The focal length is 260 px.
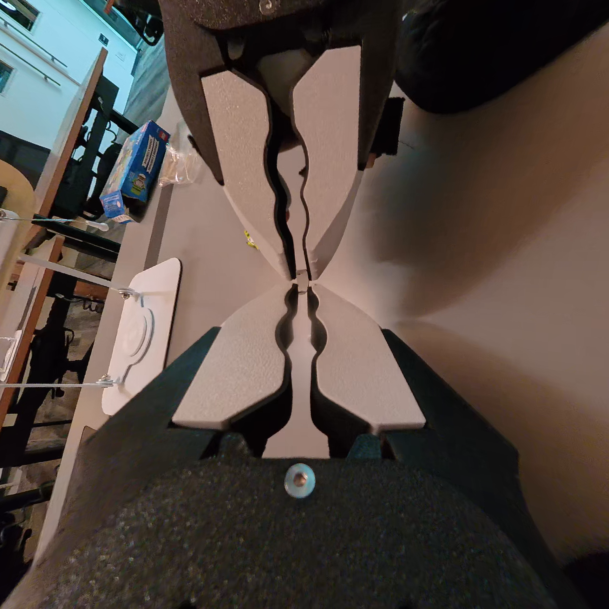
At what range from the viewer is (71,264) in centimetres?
354.4

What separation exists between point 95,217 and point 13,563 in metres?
2.273

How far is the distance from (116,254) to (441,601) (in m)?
2.238

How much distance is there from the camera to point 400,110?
0.412ft

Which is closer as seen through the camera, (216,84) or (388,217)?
(216,84)

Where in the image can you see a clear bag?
(179, 164)

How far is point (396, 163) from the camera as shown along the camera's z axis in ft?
0.672

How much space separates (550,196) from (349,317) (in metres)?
0.142

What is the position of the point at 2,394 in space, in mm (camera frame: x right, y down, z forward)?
(-1283, 381, 1086)

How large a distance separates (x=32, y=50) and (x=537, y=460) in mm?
6203

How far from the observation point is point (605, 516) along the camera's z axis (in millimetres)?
105

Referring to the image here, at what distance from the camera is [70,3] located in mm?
3922

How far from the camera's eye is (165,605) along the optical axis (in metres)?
0.036

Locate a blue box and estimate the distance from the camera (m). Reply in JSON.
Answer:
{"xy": [135, 171], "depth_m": 0.496}

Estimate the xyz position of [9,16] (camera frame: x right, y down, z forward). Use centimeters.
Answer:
(-386.8, -377.7, 334.9)

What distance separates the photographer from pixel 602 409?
11.2 cm

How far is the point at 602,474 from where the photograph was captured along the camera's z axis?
108 mm

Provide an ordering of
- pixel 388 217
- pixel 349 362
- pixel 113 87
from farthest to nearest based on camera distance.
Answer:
pixel 113 87, pixel 388 217, pixel 349 362

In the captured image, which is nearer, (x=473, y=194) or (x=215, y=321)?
(x=473, y=194)
